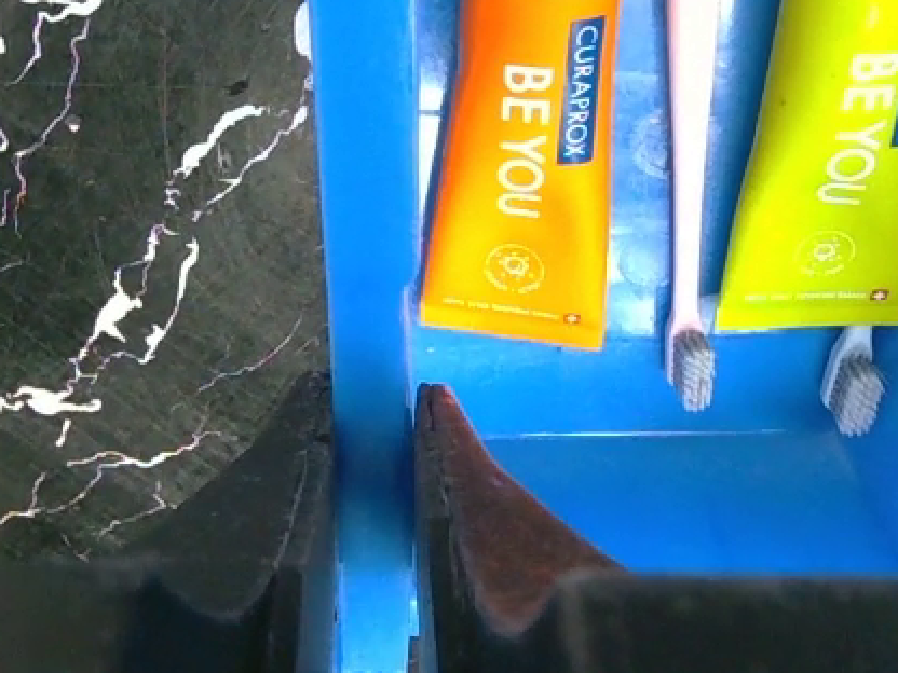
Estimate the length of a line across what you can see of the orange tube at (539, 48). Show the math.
True span ~ 3.0 cm
Edge pixels: (460, 43), (613, 54)
Span in the image = sqrt((613 - 460)**2 + (54 - 43)**2) = 153 px
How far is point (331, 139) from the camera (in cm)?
10.3
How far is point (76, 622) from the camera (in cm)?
3.5
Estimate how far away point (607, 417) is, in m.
0.266
